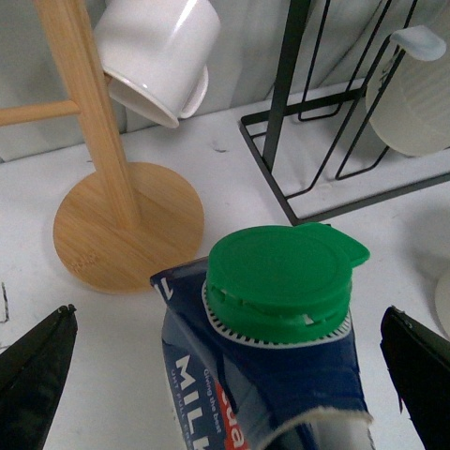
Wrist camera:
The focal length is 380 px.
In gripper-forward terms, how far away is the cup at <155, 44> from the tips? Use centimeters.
14.6 cm
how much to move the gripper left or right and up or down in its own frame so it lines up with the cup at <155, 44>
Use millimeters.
left 26 mm, up 56 mm
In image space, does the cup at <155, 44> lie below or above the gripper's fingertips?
above
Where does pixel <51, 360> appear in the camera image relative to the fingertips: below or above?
below
